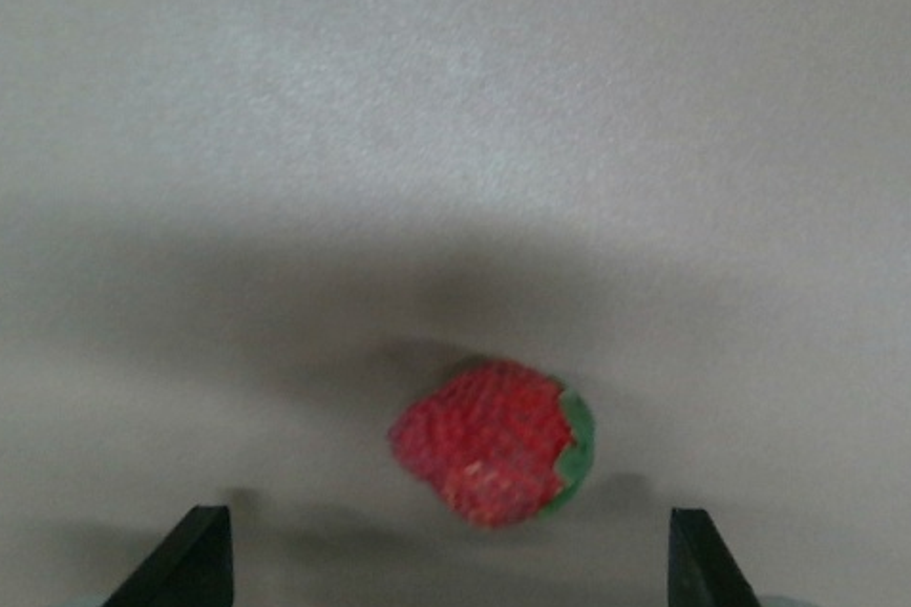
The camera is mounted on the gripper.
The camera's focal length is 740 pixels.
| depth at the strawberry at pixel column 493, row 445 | 5.4 in |
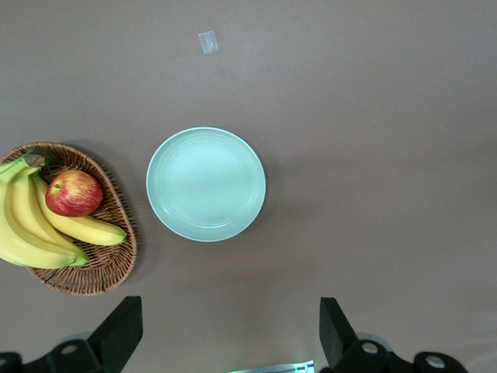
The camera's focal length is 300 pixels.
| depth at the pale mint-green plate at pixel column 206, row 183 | 20.3 in |
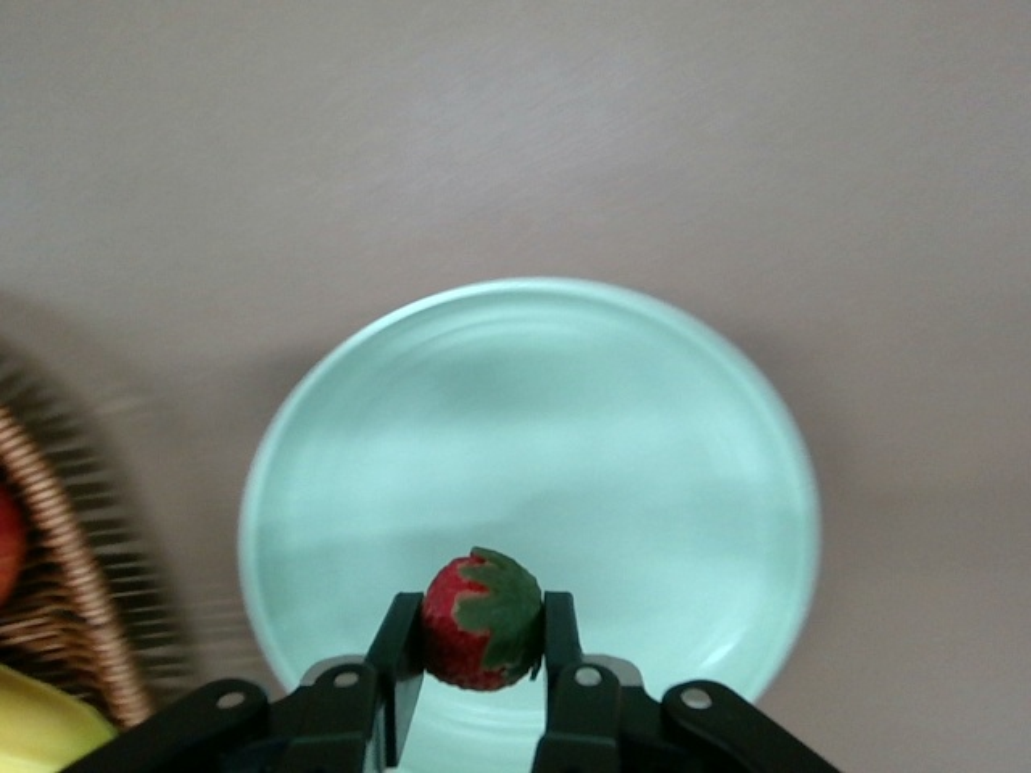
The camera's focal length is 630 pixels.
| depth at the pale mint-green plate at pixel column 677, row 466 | 9.0 in |
